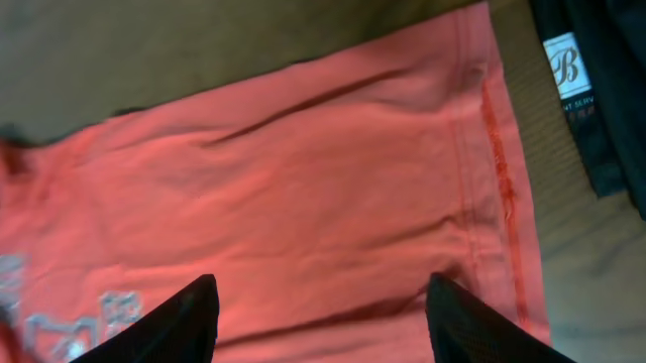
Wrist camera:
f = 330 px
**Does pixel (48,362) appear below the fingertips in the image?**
Yes

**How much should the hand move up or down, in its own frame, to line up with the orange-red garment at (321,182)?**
Down: 3.3 cm

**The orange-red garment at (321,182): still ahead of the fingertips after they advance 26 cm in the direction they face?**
No

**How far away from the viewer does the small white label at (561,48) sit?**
19.5 cm

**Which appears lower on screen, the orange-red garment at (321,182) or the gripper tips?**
The gripper tips

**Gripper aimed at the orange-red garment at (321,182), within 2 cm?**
No

